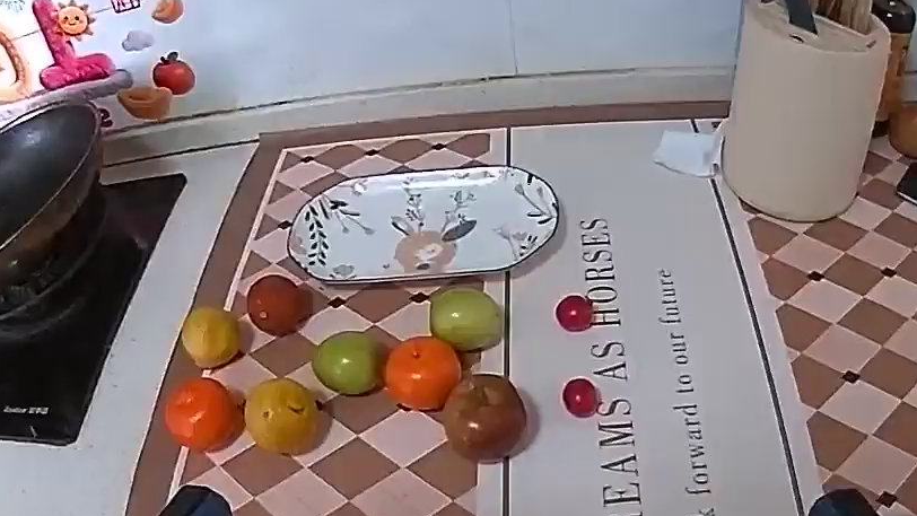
> Always grabbing the rightmost remaining item in view, which of the green apple at (347, 361) or the brown apple at (486, 414) gets picked second?
(A) the brown apple
(B) the green apple
(B)
> The cream utensil holder at (803, 121) would vanish from the frame earliest under a pan in which direction, right or left?
(A) right
(B) left
(B)
> Making a two-panel strip of the green apple at (347, 361) and the brown apple at (486, 414) arranged as they are in the photo, which panel goes on the right, the brown apple at (486, 414) or the green apple at (347, 361)?
(A) the brown apple
(B) the green apple
(A)
> Before grasping, the arm should get the cream utensil holder at (803, 121) into the image centre. Should the camera yaw left or right?
(A) left
(B) right
(B)
> Would a negative result for the width of the brown apple at (486, 414) minus the width of the empty oval floral plate at (424, 222) indicate a calculation mistake?
(A) yes
(B) no
(B)
> Suppose the empty oval floral plate at (424, 222) exactly fills one box and the brown apple at (486, 414) exactly fills another. Which box holds the empty oval floral plate at (424, 222), the smaller box or the bigger box?
(A) the bigger box
(B) the smaller box
(A)
